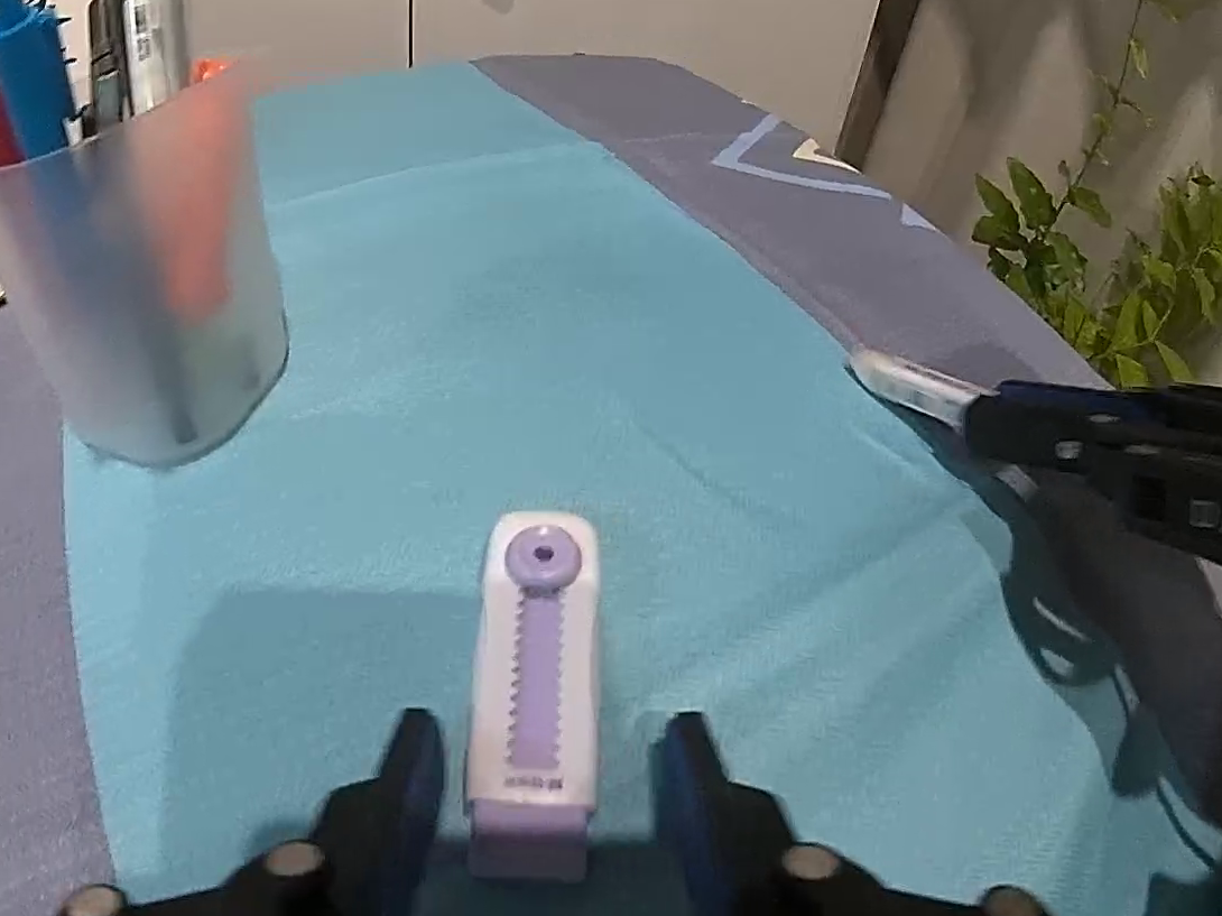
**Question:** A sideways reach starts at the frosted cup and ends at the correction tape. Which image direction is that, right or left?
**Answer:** Right

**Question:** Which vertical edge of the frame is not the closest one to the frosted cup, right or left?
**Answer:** Right

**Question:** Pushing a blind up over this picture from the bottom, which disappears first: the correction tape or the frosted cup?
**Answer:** The correction tape

